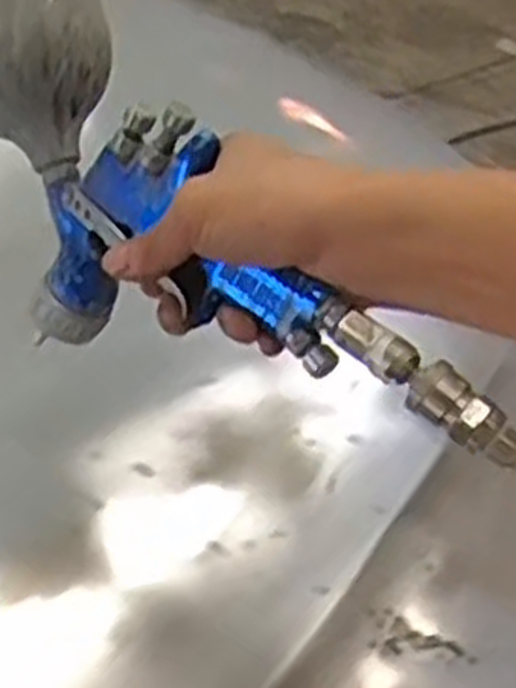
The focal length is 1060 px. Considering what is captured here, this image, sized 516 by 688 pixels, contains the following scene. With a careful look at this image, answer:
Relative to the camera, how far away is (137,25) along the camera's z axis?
1.274 metres

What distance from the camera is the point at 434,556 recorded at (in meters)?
0.627

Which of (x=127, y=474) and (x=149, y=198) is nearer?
(x=149, y=198)

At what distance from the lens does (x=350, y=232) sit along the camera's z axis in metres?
0.437

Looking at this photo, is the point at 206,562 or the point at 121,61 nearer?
the point at 206,562

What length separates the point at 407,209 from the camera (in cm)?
42.3

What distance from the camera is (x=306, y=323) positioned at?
46.4cm

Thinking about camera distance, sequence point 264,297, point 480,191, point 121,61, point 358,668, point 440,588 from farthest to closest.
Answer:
point 121,61 > point 440,588 > point 358,668 > point 264,297 > point 480,191

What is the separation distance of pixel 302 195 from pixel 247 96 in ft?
2.828

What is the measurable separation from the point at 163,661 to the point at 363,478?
0.552 ft

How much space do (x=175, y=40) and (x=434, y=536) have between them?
2.674ft

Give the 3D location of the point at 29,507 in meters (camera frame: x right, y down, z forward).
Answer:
(-0.134, 0.096, 0.610)

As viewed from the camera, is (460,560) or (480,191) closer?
(480,191)

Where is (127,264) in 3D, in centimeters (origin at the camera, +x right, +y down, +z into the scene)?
(-6.1, -3.7, 49.5)

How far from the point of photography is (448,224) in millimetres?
418

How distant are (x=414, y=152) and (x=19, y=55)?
0.719 m

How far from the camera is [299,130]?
124.8 cm

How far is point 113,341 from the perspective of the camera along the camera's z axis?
674mm

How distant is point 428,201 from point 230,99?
2.950ft

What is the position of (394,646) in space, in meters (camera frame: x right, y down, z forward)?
(0.076, 0.167, 0.577)

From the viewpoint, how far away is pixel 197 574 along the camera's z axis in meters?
0.571

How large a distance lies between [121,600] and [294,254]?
0.712ft

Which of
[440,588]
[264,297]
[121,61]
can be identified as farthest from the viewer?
[121,61]
